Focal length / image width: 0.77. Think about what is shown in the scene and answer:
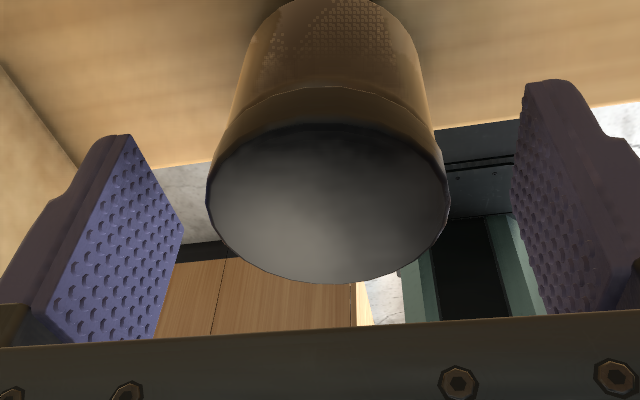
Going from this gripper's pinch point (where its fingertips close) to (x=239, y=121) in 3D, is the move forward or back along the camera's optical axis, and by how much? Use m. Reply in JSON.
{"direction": "back", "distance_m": 0.023}

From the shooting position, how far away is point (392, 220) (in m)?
0.117

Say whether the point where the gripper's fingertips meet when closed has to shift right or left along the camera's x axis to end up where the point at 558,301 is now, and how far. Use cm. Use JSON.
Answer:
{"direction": "right", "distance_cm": 4.6}

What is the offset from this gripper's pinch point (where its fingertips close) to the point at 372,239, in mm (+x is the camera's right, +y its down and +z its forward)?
(11, 19, -8)

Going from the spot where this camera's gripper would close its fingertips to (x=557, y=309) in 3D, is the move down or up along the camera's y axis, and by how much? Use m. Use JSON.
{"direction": "down", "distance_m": 0.032}

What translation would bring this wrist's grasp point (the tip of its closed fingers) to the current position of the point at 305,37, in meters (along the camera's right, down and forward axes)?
(-0.006, -0.031, -0.008)

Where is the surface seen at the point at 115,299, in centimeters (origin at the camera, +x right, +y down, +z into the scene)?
(-4.6, 2.2, 11.1)

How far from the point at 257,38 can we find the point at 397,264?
7.4 centimetres

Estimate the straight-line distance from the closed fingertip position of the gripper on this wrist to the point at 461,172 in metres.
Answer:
0.968

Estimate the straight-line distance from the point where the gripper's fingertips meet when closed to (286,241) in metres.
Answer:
0.023

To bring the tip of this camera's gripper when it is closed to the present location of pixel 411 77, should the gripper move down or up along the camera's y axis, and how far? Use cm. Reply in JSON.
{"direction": "up", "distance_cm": 2.2}

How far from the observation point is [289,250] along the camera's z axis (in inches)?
4.99

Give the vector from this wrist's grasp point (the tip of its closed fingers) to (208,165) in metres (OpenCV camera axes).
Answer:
(-0.320, -0.089, 1.276)

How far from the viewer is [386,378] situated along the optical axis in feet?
0.203

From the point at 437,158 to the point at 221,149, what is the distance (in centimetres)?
4.7

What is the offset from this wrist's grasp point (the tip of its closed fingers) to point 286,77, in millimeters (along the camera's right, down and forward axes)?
(-10, -19, -20)

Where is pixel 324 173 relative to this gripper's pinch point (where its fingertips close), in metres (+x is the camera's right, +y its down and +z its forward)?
(-0.001, 0.003, -0.024)

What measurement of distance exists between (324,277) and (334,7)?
0.073m

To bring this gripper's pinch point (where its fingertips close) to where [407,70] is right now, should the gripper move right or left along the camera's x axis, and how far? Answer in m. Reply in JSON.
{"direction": "right", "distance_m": 0.020}

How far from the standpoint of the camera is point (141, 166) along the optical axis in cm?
12.8
